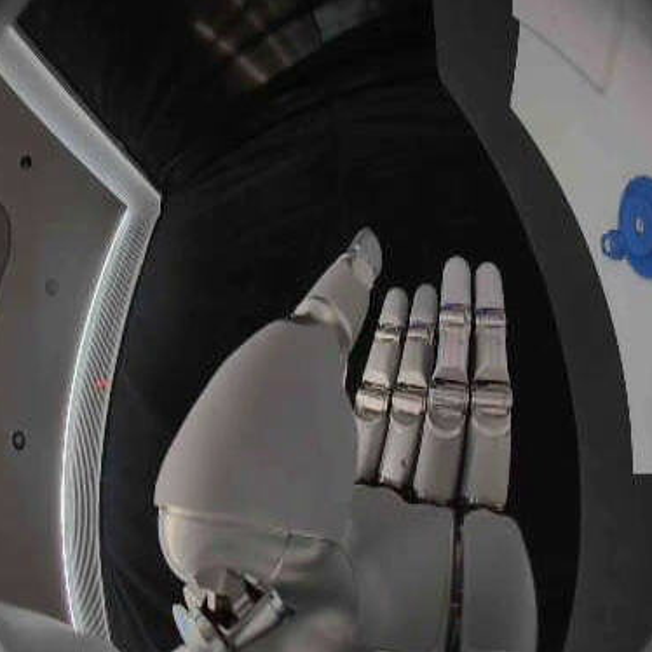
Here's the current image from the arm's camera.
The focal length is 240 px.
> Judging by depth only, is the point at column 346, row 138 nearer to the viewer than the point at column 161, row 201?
yes
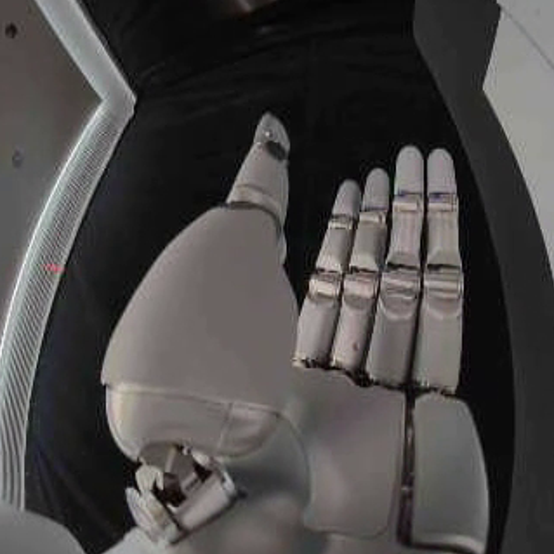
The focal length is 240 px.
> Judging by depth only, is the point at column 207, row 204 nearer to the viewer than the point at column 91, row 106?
yes
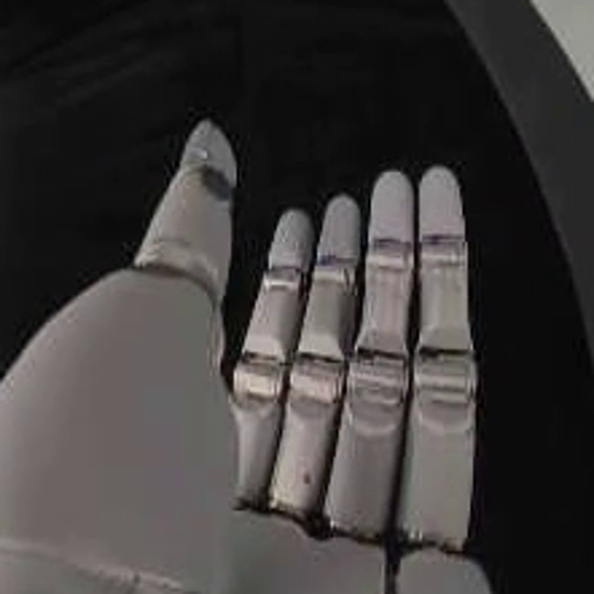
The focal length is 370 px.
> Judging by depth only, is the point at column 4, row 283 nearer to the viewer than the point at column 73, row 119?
yes
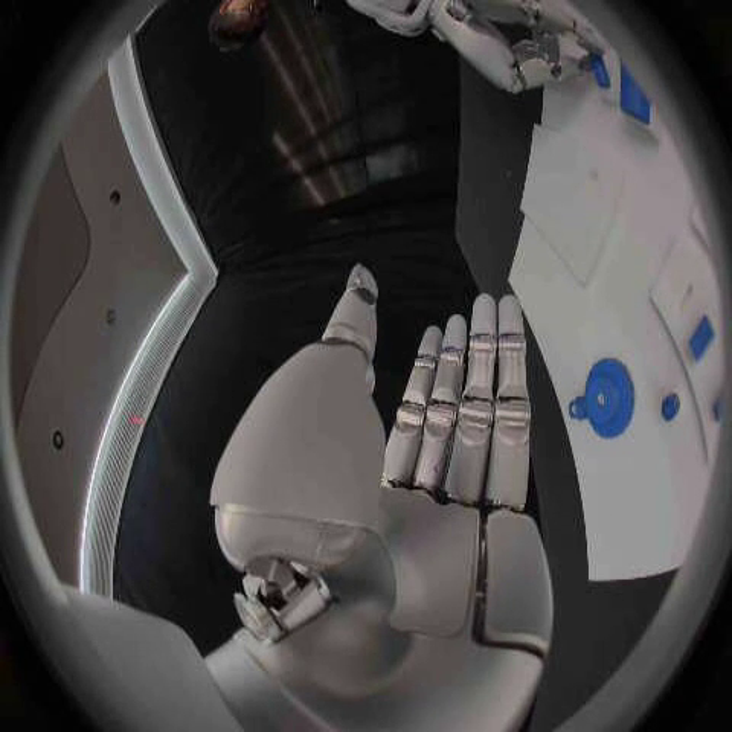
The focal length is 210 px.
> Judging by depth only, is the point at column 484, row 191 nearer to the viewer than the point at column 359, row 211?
yes
